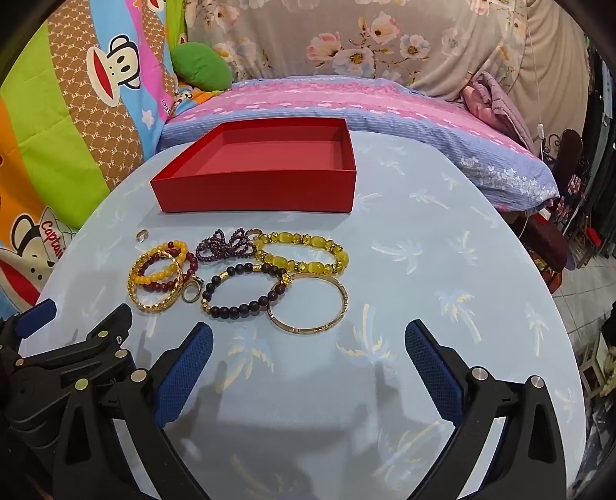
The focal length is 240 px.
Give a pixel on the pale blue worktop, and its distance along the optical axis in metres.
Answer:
(442, 239), 0.226 metres

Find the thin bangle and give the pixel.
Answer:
[308, 307]

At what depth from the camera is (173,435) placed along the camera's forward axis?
0.344 feet

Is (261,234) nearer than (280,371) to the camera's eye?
No

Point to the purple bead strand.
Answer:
(225,244)

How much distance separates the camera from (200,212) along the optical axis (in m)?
0.263

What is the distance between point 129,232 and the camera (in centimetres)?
24.5

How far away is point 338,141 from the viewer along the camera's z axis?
40.8cm

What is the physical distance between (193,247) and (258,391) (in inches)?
6.15

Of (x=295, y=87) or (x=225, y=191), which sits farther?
(x=295, y=87)

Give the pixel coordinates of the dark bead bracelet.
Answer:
(242, 290)

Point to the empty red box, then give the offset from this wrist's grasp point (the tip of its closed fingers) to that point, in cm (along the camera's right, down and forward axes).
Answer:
[253, 200], offset (-6.2, -10.0, 12.2)

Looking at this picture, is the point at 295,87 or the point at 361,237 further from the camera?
the point at 295,87

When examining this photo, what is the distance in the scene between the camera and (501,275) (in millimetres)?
191

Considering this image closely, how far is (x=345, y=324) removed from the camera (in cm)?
16.7

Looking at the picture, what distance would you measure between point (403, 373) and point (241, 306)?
125 millimetres

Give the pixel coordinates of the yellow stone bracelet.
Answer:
(303, 252)

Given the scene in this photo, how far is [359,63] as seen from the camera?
0.913 m

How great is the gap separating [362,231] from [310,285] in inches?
3.28

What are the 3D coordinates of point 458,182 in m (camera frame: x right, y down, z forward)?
(0.243, -0.125, 0.321)

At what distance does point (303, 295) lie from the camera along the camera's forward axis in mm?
185

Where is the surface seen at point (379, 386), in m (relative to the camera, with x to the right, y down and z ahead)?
(0.045, 0.083, 0.134)

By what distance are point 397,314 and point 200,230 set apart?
21.3cm
